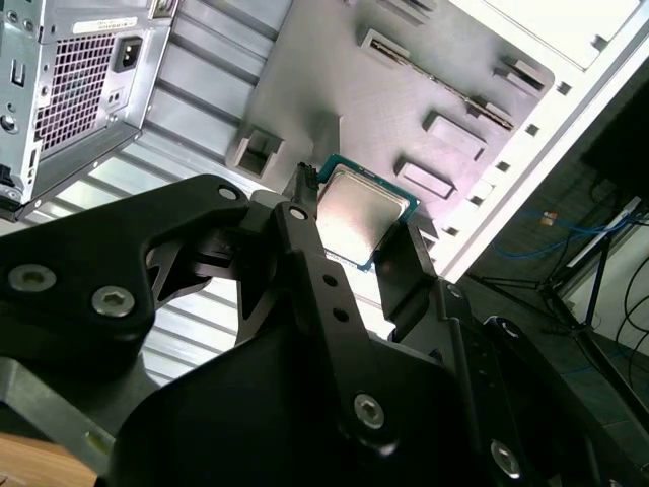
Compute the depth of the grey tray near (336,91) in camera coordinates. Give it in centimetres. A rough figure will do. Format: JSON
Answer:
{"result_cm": 34}
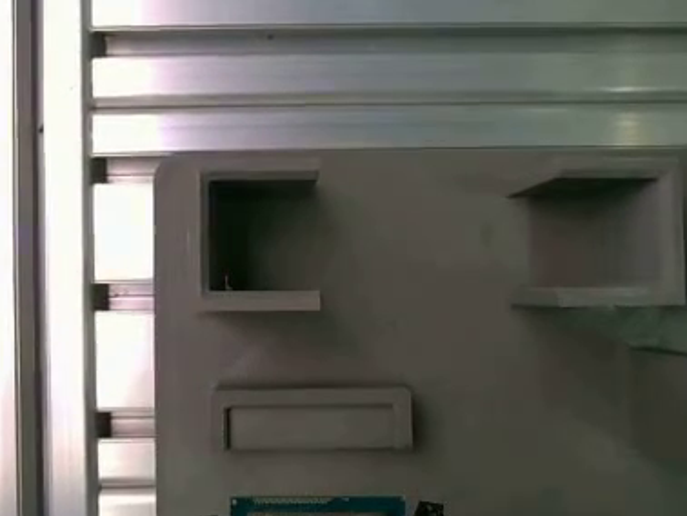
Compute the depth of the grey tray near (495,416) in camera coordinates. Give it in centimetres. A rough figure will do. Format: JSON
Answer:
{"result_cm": 23}
